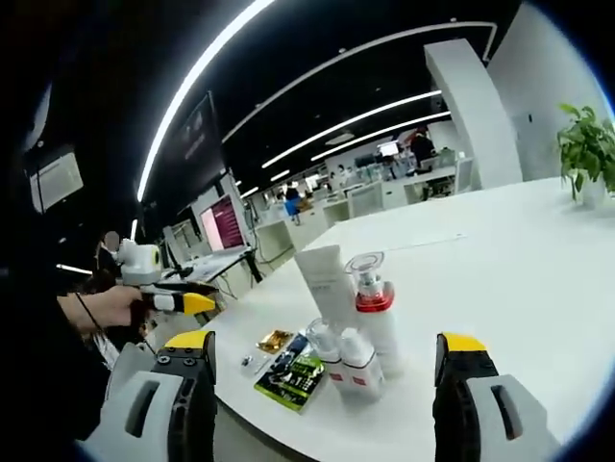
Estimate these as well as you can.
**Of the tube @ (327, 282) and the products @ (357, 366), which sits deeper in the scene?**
The tube

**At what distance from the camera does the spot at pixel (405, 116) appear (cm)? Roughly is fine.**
446 centimeters

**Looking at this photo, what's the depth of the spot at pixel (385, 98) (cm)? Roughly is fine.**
357 centimeters

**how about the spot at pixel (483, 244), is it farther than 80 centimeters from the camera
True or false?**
False

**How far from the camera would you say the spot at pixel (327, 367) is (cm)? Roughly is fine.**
19 centimeters

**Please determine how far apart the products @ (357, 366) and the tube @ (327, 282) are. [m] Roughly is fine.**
0.09 meters

